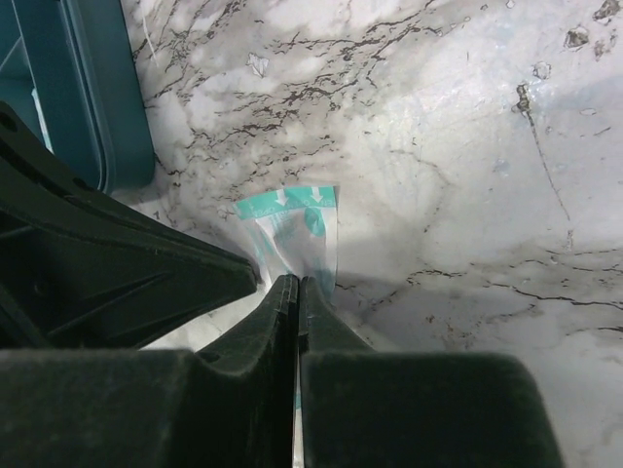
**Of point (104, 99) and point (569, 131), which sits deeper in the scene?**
point (104, 99)

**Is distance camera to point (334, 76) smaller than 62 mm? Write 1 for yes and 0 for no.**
0

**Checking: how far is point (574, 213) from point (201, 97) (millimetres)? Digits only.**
155

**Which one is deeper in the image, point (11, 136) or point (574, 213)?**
point (11, 136)

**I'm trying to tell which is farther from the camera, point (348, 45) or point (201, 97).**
point (201, 97)

